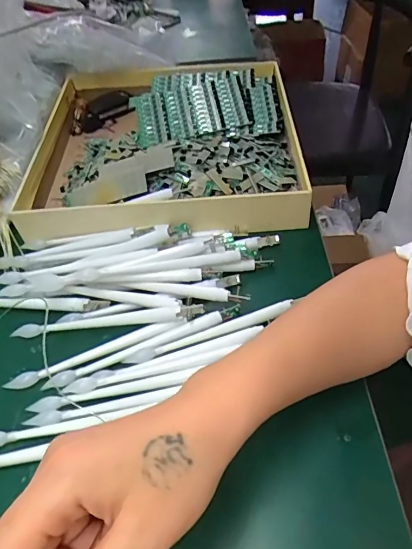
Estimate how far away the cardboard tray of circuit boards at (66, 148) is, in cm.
48.7
